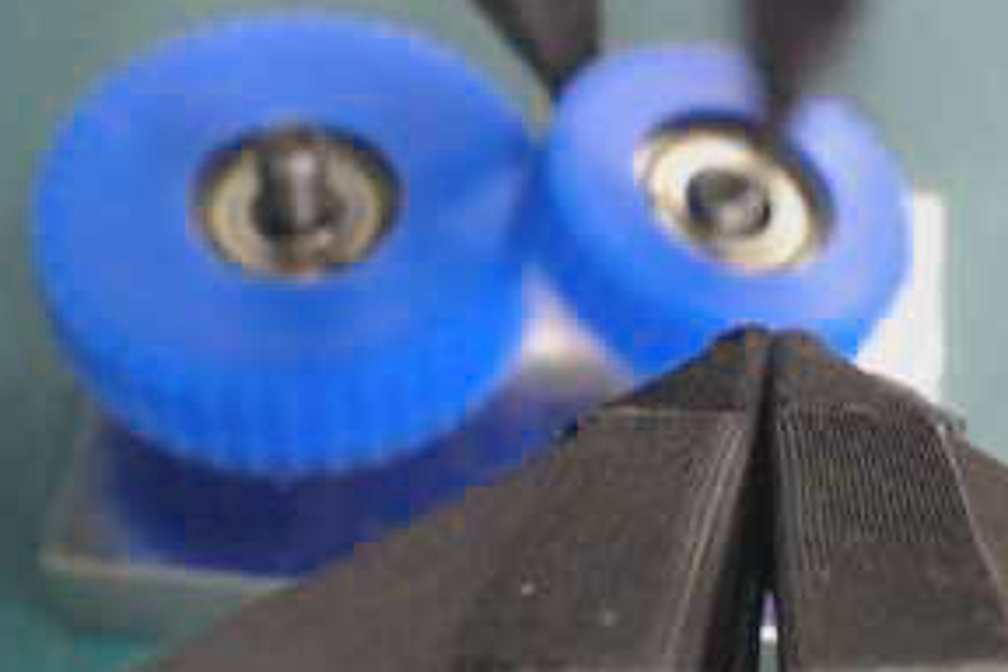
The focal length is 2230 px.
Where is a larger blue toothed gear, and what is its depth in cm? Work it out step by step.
Position in the image: (253, 372)
Edge pixels: (32, 229), (514, 259)
Apparent size = √((514 - 32)² + (259 - 229)²) = 483 px
Physical size ≈ 7.7 cm
Depth = focal length × physical size / apparent size = 2230 × 7.7 / 483 = 35.6 cm
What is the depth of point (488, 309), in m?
0.363
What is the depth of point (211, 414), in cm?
34.8
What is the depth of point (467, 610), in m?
0.101
